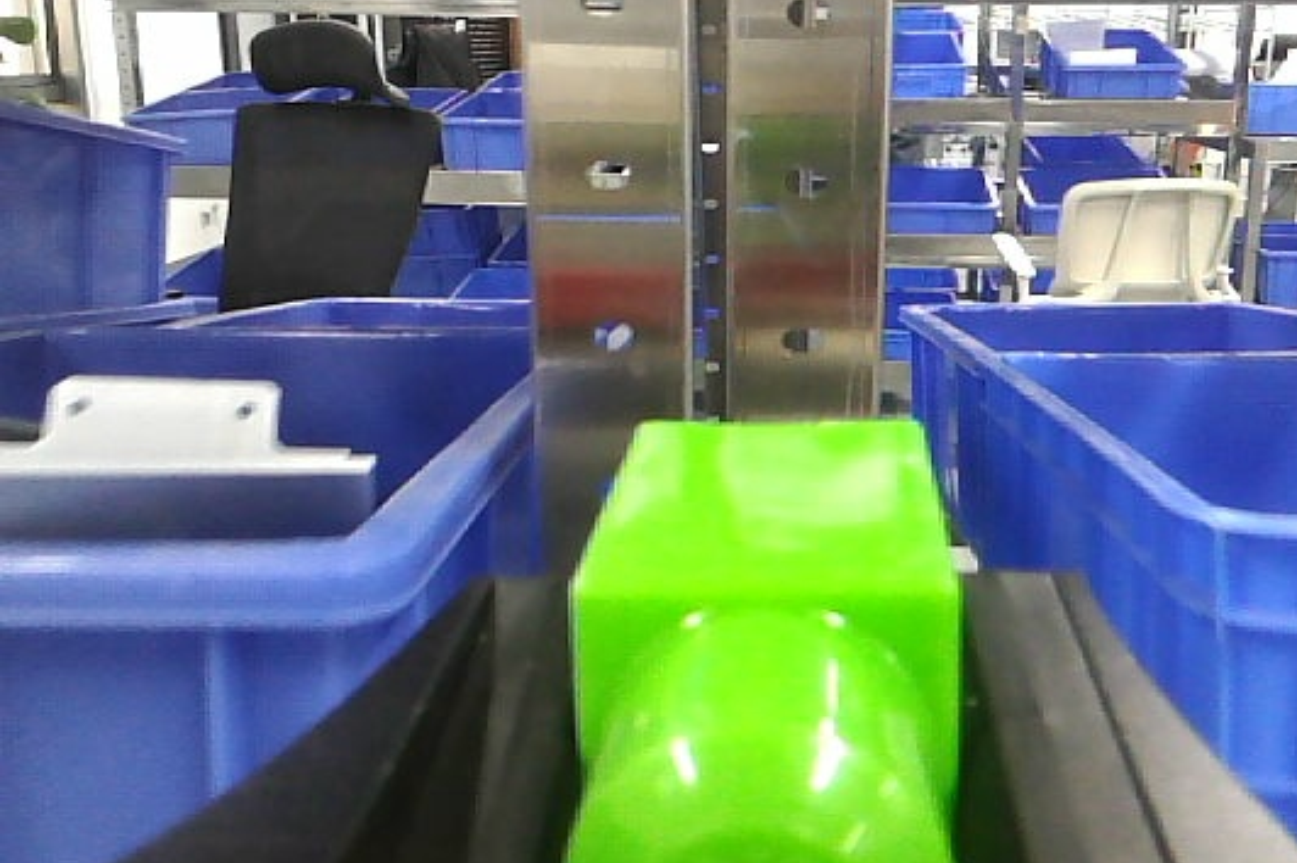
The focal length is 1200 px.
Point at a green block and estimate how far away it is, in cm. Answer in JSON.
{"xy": [766, 586], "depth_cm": 9.5}
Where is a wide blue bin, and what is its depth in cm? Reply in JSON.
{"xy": [164, 664], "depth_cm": 28.2}
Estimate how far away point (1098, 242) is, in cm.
268.2
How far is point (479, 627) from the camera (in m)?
0.106
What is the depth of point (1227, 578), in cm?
33.3
